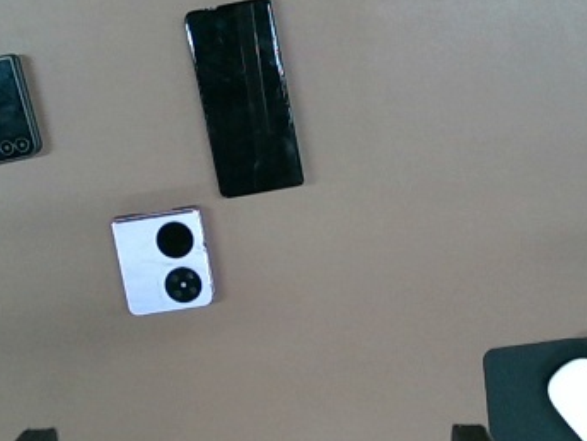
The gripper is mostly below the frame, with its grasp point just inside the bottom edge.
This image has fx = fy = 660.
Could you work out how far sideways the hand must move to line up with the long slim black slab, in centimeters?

3.5 centimeters left.

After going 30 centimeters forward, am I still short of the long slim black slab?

Yep.

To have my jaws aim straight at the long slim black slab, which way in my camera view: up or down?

Up.

